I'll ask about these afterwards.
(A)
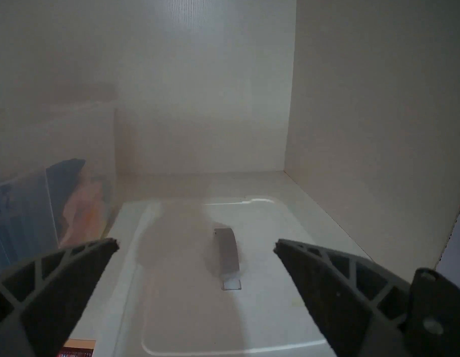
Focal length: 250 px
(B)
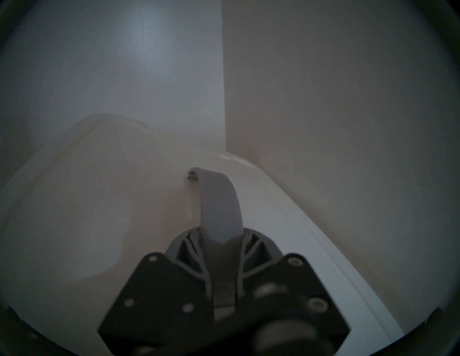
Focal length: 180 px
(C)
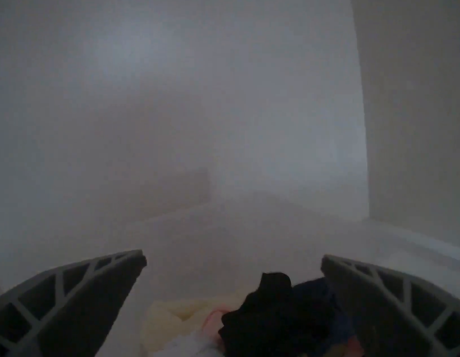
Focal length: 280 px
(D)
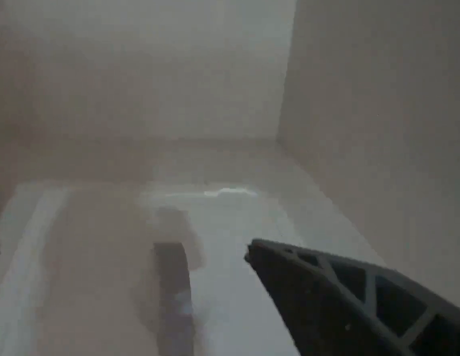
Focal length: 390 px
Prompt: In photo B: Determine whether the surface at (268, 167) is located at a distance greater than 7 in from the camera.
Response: yep

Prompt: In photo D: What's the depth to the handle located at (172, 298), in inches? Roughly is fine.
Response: about 12 in

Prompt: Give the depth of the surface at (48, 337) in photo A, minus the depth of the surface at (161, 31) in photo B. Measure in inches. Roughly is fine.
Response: -11 in

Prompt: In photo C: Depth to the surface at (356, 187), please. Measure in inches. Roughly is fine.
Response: about 31 in

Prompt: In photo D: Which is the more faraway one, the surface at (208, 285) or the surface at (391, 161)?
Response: the surface at (391, 161)

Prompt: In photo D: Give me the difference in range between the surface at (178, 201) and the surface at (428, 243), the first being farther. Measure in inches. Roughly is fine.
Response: about 4 in

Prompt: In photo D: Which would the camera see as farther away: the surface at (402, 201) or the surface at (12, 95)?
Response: the surface at (12, 95)

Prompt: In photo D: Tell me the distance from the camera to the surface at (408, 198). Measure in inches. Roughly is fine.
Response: about 16 in

